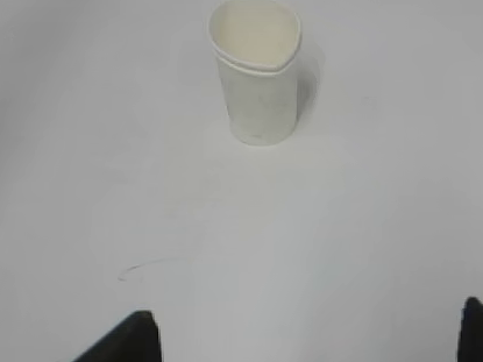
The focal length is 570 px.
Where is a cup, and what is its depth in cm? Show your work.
Location: (256, 71)
Endpoints: (219, 71), (298, 71)
Span in the image = 298 - 219 = 79 px
Real span: about 5.5 cm
Distance from the camera = focal length * real span / span in the image = 570 * 5.5 / 79 = 39.7 cm
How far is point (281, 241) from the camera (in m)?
0.40
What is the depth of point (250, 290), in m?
0.38
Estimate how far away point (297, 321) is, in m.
0.37
